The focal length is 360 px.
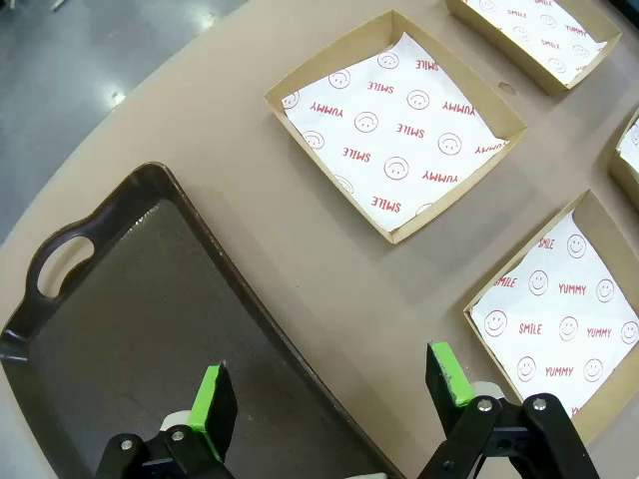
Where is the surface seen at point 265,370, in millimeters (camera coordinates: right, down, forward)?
(-37, 88, 240)

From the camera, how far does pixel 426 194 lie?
0.248 meters

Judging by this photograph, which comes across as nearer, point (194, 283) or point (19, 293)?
point (194, 283)

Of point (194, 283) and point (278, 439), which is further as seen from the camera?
point (194, 283)

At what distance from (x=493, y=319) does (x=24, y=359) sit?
437mm

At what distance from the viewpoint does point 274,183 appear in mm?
265

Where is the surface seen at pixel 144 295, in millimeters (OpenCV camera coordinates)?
(-138, 41, 262)

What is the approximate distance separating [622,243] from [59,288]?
0.479 metres

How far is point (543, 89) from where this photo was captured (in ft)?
0.805

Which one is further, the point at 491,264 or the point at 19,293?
the point at 19,293

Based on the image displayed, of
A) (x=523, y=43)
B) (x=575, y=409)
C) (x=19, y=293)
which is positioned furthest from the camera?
(x=19, y=293)

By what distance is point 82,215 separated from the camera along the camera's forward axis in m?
0.288

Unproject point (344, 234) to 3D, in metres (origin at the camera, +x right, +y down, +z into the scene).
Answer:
(0.018, -0.007, 0.251)

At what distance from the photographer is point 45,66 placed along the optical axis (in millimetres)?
1023

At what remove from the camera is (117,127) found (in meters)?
0.298

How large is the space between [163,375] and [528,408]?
25.1 cm

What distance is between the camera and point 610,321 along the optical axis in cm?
21.2

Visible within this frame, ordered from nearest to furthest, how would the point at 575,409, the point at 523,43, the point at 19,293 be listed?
the point at 575,409 → the point at 523,43 → the point at 19,293

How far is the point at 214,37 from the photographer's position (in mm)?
299

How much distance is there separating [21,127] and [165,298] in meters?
1.340

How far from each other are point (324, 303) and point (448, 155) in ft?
0.461

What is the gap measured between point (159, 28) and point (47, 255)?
100.9 cm

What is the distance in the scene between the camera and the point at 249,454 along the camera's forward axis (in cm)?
23.2
